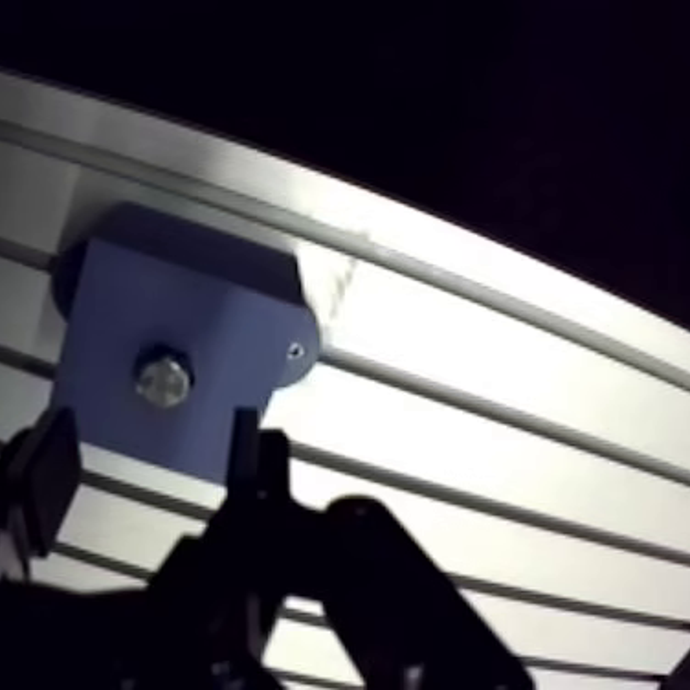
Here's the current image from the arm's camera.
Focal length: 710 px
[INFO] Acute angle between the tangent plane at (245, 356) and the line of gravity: 90 deg
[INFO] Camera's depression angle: 68 deg
